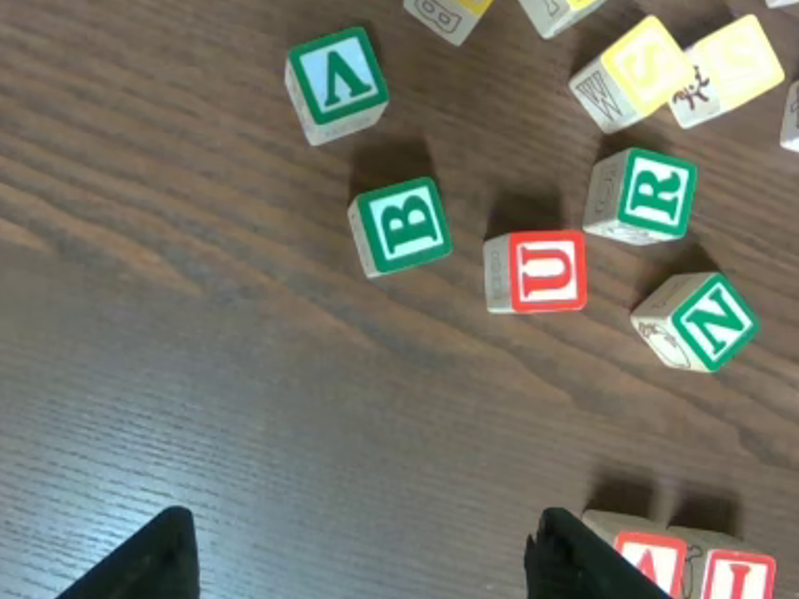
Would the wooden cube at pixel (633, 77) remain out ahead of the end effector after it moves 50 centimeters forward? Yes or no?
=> No
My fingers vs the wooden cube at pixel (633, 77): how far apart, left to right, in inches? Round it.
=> My estimate is 4 inches right.
